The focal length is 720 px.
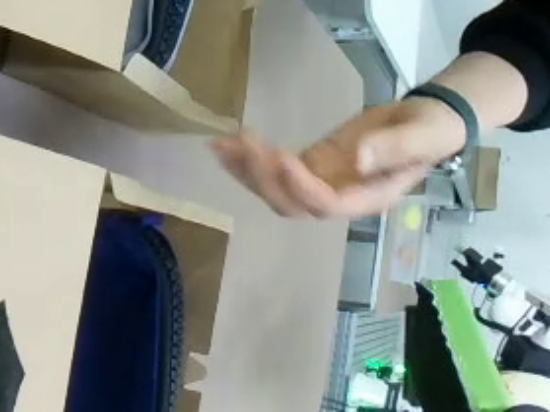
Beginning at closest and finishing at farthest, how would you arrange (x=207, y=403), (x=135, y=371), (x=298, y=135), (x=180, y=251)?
1. (x=135, y=371)
2. (x=180, y=251)
3. (x=207, y=403)
4. (x=298, y=135)

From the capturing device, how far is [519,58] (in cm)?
60.9

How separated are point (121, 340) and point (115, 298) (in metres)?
0.027

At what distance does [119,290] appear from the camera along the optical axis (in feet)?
1.445

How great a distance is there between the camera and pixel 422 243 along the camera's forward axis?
255.6cm

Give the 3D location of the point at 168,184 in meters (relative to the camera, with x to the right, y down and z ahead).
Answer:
(-0.091, -0.018, 0.612)

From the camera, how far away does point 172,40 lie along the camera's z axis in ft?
1.388

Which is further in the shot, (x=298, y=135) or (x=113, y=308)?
(x=298, y=135)

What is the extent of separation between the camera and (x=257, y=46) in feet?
2.545

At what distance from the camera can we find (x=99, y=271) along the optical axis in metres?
0.441

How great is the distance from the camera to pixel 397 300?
2.340 meters

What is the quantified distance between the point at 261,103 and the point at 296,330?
0.366m

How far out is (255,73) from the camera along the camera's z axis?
0.775m

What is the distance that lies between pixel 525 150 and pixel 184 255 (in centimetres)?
348.5

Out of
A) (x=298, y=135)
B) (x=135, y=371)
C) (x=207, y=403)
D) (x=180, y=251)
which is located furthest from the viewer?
(x=298, y=135)

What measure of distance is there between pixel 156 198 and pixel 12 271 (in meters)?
0.119

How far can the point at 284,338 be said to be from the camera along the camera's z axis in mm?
968

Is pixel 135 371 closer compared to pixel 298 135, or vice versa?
pixel 135 371

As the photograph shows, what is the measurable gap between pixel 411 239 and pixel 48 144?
6.681 feet

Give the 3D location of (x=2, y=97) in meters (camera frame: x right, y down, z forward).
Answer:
(-0.162, -0.063, 0.402)

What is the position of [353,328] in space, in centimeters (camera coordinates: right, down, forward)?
(24.4, 37.6, 217.0)

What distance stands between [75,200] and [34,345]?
76 millimetres

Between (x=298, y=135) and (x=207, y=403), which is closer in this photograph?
(x=207, y=403)
